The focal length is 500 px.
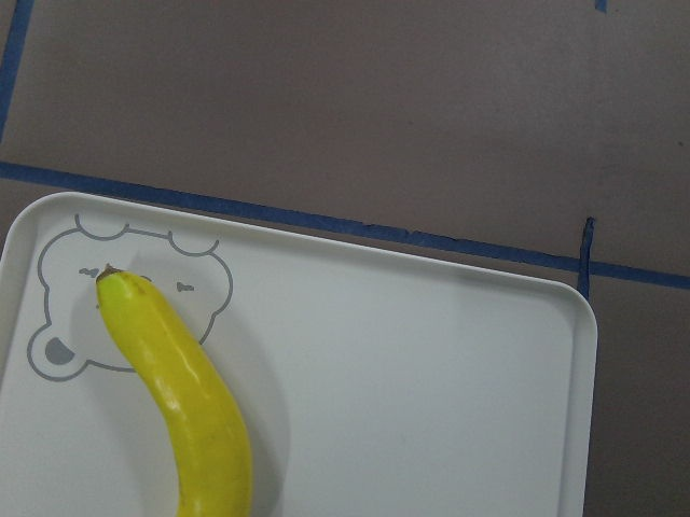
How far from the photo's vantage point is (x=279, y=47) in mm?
343

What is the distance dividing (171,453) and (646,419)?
12.89 inches

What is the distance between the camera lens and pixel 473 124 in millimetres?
363

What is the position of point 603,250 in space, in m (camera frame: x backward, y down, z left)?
(-0.370, -0.008, -0.190)

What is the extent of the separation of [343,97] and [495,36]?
0.424ft

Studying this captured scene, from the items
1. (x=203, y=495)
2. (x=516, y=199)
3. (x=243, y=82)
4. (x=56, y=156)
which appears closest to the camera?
(x=203, y=495)

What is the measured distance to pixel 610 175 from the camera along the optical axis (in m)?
0.379

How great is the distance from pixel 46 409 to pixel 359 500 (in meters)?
0.195

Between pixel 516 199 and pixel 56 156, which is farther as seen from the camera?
pixel 516 199

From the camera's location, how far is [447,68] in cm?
36.4

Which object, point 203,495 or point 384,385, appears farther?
point 384,385

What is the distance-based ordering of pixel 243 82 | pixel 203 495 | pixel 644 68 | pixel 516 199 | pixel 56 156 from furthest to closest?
pixel 644 68
pixel 516 199
pixel 243 82
pixel 56 156
pixel 203 495

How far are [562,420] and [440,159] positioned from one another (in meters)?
0.200

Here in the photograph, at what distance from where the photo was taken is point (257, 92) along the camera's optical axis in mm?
336

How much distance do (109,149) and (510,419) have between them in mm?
316

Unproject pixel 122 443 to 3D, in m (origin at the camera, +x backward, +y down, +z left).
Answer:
(-0.296, 0.108, 0.132)

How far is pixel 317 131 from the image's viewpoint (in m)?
0.341

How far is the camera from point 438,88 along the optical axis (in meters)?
0.361

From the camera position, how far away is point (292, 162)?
13.20 inches

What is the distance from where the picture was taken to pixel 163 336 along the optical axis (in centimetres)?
27.8

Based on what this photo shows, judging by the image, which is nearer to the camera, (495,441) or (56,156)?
(56,156)

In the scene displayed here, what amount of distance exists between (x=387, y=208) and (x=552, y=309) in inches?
5.39

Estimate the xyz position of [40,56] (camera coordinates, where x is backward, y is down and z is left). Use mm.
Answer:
(-313, -129, 191)
